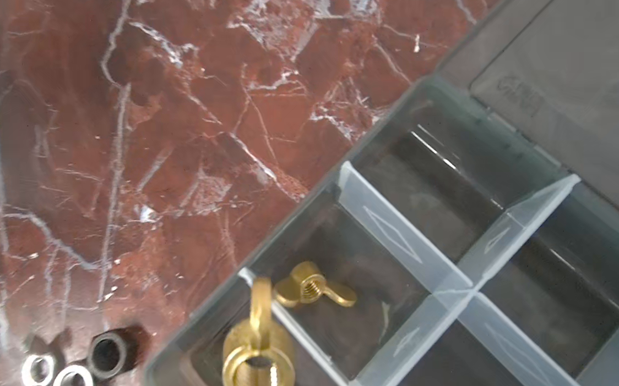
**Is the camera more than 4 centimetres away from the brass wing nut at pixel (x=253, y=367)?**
Yes.

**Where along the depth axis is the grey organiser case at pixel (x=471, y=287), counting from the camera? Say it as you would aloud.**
Sixteen centimetres.

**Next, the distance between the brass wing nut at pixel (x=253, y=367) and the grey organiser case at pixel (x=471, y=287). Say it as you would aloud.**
Eleven centimetres.

